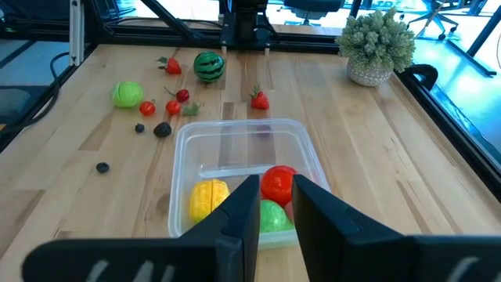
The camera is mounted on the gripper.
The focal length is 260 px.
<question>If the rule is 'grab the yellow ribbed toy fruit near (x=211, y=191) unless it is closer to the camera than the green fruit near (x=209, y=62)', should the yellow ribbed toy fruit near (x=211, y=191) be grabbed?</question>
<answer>No.</answer>
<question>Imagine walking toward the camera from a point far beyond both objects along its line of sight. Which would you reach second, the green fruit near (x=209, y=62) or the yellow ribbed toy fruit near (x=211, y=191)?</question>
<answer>The yellow ribbed toy fruit.</answer>
